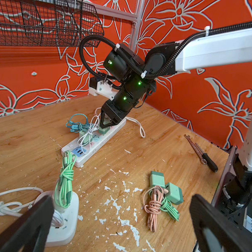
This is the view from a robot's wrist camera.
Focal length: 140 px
The gap between the jaw tips and the power strip @ (x=104, y=140) is about 43.1 cm.
